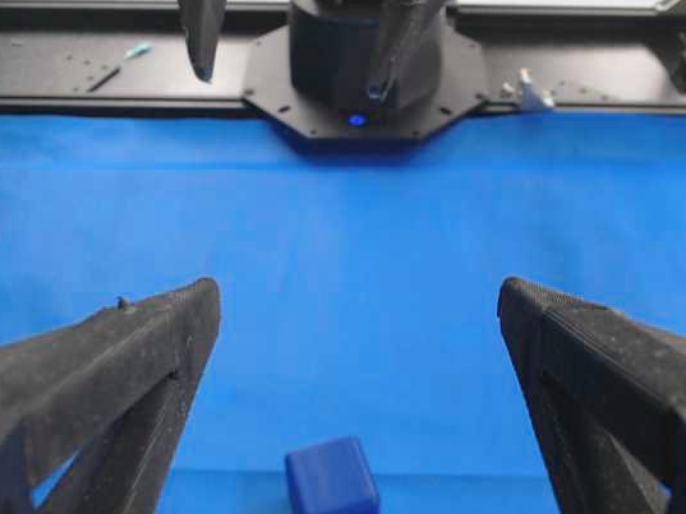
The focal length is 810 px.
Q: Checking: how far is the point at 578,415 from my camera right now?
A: approx. 13.5 cm
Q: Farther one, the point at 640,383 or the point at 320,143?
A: the point at 320,143
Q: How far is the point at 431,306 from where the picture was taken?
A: approx. 53.6 cm
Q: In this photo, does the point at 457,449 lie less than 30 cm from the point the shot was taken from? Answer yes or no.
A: no
